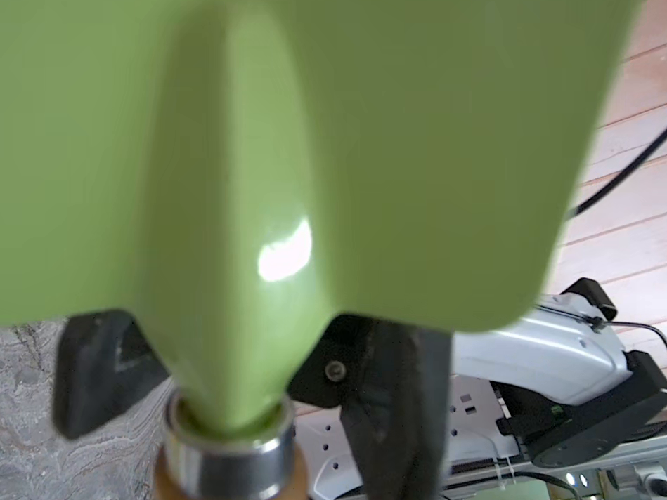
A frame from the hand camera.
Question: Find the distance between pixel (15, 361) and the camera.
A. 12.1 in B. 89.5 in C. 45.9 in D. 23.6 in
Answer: A

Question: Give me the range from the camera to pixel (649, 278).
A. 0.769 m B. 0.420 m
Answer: A

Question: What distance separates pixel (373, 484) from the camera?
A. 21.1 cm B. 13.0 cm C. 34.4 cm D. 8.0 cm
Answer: B

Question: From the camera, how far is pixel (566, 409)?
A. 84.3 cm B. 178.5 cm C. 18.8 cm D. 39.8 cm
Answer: D

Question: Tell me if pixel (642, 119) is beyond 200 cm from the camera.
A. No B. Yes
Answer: A

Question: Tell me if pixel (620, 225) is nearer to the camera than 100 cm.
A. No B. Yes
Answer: B

